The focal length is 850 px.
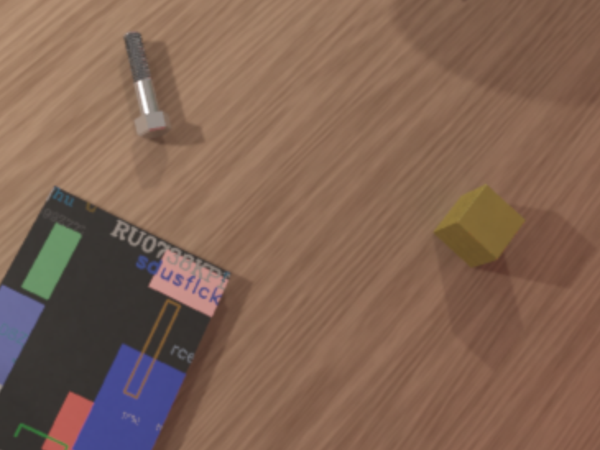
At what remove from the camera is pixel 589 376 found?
2.544ft

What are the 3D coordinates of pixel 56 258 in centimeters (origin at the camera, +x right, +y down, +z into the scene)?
(-18.6, 2.6, 64.2)

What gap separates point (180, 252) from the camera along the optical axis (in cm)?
67.2

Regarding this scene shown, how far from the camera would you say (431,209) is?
763 mm

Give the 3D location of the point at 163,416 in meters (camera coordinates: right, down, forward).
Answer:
(-0.103, 0.144, 0.643)

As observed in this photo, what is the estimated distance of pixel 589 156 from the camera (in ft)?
2.71

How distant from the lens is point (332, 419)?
0.70 metres

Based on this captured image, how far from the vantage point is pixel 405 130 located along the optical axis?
0.77 metres

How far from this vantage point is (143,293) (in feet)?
2.15

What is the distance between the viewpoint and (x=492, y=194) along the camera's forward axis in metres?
0.73

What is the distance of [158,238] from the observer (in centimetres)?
66.9

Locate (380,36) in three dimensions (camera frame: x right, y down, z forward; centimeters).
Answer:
(7.4, -17.4, 78.3)
